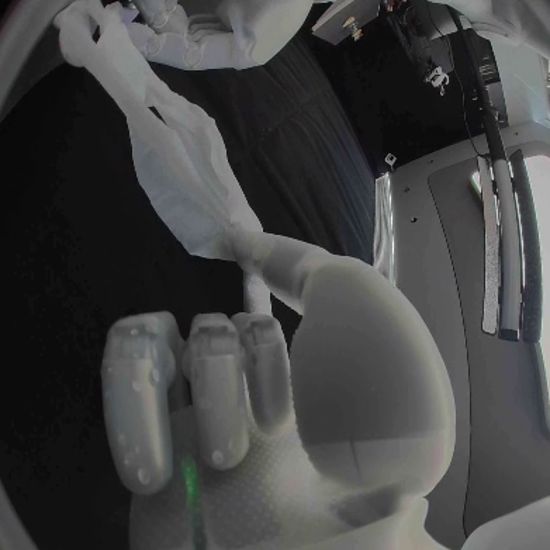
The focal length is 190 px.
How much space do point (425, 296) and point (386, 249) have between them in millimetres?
664

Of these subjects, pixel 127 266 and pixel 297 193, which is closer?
pixel 127 266

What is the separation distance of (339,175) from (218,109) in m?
1.16

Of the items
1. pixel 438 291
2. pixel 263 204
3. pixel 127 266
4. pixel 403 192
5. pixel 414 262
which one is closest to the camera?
pixel 127 266

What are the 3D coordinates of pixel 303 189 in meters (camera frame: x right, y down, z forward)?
(0.160, -0.409, 1.079)

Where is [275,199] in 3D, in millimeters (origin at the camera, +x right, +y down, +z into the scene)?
(-3, -293, 893)

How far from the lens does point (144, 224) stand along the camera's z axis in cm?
44.6

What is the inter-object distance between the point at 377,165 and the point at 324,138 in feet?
5.09

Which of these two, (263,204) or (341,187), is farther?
(341,187)

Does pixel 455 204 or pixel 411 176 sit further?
pixel 411 176

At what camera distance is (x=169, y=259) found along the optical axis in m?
0.49

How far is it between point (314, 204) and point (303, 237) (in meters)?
0.25

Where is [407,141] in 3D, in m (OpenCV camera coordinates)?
(1.765, -1.533, 1.992)

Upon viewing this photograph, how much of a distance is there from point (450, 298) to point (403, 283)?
1.498ft

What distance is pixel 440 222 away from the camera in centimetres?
137.8

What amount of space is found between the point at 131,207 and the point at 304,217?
841 millimetres

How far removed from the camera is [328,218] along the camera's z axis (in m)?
1.25

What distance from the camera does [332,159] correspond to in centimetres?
147.4

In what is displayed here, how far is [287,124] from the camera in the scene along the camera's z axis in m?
1.07

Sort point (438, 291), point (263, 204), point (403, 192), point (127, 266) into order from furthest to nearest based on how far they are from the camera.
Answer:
1. point (403, 192)
2. point (438, 291)
3. point (263, 204)
4. point (127, 266)

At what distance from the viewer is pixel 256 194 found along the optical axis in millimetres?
807

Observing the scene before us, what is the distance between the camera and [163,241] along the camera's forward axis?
1.584 ft

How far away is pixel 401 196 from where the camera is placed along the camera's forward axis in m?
1.98
